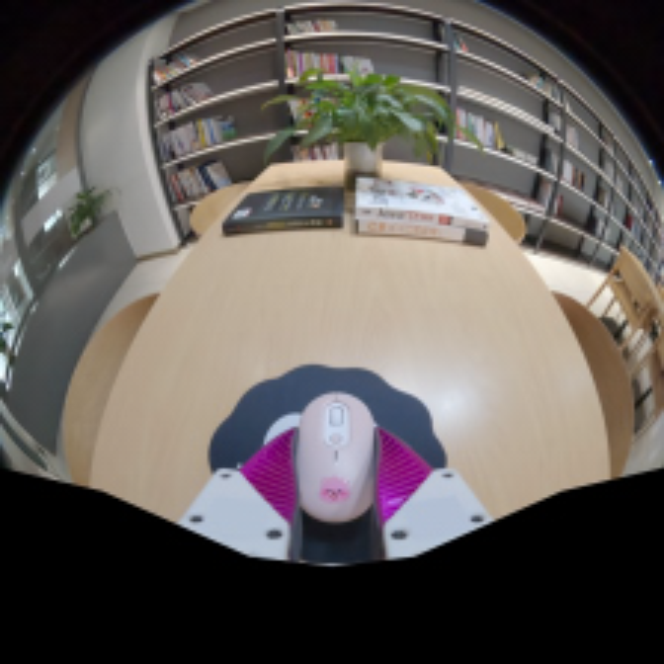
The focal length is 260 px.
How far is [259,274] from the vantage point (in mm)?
385

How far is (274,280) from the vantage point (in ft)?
1.23

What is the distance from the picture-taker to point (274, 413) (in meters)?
0.24

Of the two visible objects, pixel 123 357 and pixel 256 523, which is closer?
pixel 256 523

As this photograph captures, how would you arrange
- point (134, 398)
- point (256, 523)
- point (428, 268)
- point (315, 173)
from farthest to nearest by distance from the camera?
point (315, 173) > point (428, 268) > point (134, 398) > point (256, 523)

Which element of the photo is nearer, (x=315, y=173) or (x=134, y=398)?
(x=134, y=398)

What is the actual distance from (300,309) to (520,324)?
12.31 inches

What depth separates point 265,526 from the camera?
64 millimetres

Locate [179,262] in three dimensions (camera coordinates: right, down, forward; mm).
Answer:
(-1312, -589, 1886)

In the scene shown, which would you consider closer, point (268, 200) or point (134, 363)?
point (134, 363)

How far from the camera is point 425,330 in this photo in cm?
30.1

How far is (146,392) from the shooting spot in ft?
0.83

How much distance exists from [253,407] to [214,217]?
76.7cm

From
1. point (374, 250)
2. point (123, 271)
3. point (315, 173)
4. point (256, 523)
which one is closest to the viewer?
point (256, 523)

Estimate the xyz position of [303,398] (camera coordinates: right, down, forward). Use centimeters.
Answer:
(-2.8, 6.6, 24.8)

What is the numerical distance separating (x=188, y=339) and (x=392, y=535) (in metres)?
0.33

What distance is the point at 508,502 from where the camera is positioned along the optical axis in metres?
0.16

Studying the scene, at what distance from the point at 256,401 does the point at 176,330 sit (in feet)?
0.58

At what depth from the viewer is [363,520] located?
0.17 meters

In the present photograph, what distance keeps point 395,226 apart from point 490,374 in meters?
0.30

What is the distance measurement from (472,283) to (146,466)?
504mm

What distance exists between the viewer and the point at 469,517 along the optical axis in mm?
60

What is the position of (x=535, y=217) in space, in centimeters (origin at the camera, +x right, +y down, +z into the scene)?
(207.3, -116.0, 182.1)
